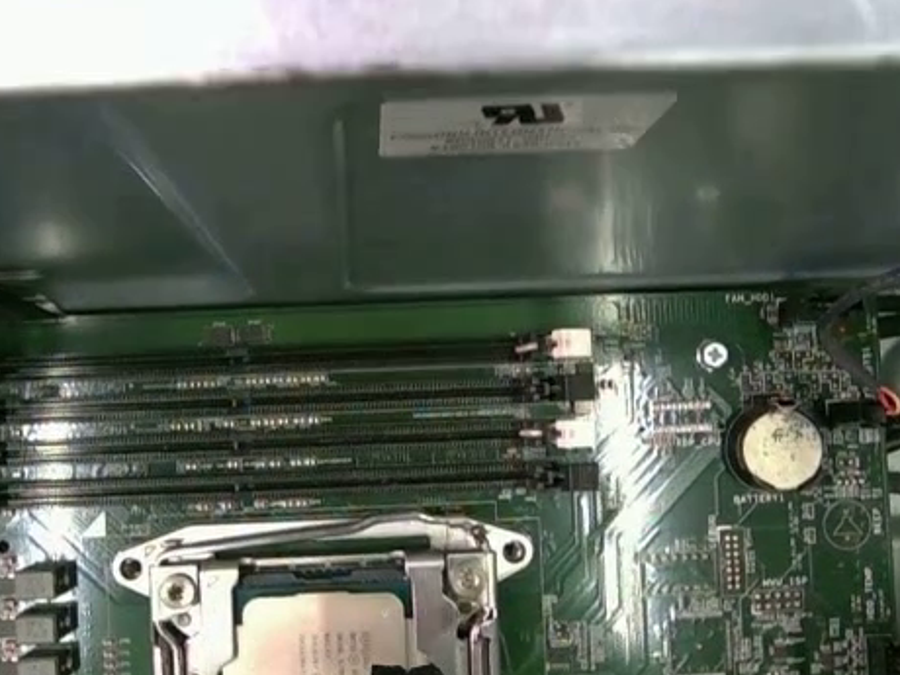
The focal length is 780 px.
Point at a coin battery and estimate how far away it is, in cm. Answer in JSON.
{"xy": [771, 441], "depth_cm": 18.7}
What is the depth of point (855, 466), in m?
0.19
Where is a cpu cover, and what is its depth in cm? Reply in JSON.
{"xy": [325, 562], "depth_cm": 18.5}
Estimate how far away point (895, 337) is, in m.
0.21
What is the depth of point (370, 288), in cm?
17.9
